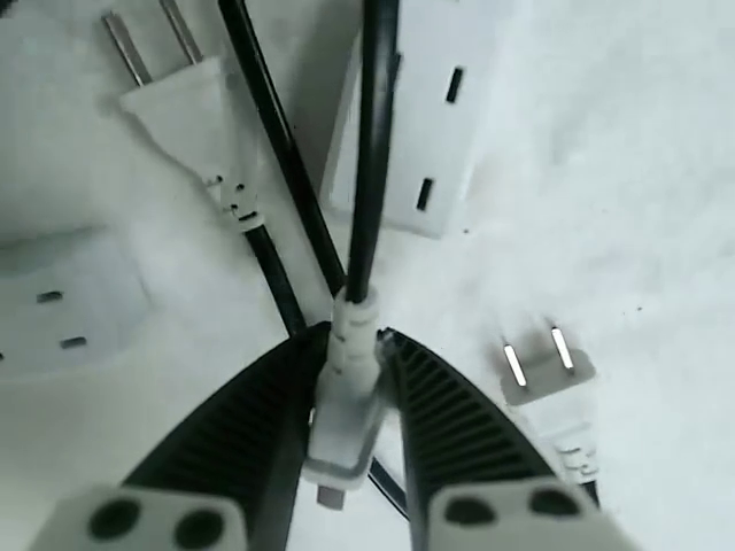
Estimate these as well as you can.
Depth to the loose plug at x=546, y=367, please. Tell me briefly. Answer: The distance between the lens and the loose plug at x=546, y=367 is 14.4 centimeters.
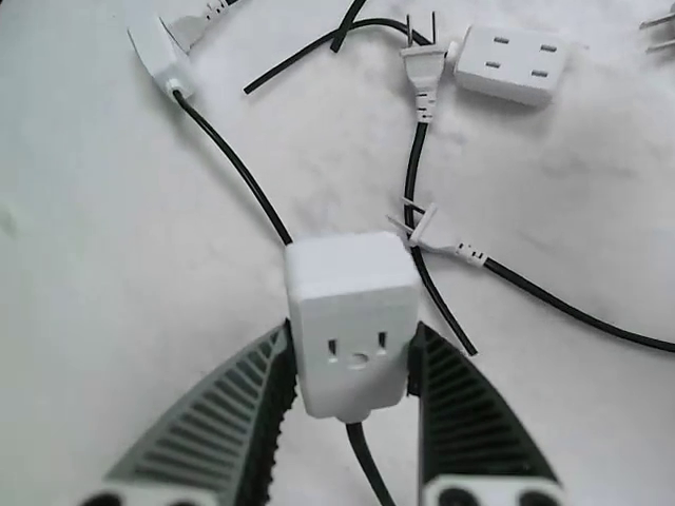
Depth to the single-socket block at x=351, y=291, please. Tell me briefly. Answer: The distance between the lens and the single-socket block at x=351, y=291 is 10.9 centimeters.
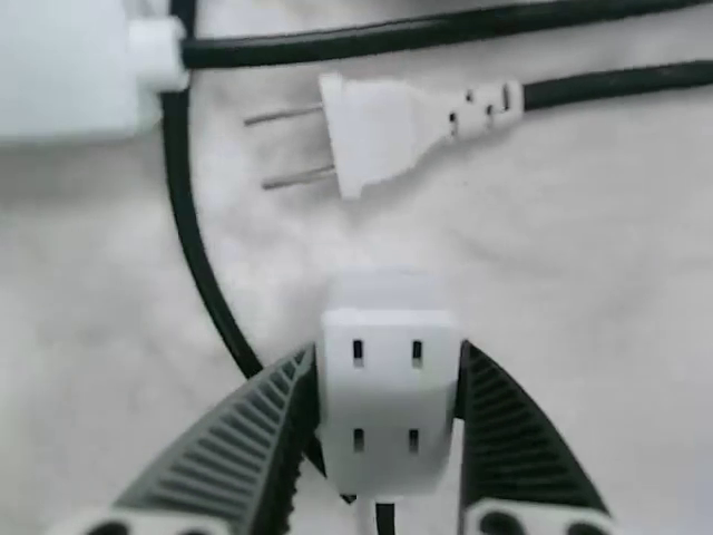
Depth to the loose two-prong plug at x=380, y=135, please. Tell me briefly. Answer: The distance between the lens and the loose two-prong plug at x=380, y=135 is 10.5 centimeters.
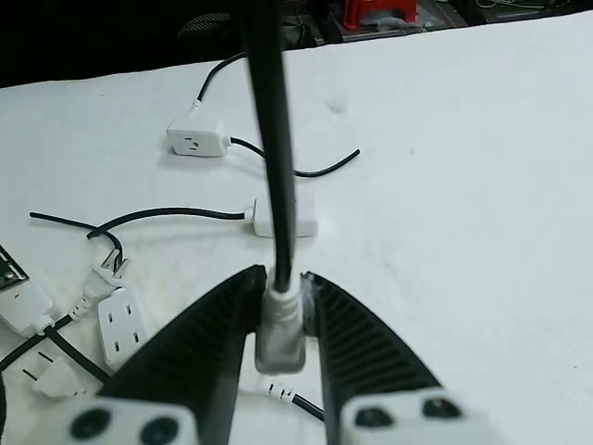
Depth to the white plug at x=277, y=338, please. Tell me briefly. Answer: The distance between the lens and the white plug at x=277, y=338 is 12.0 centimeters.
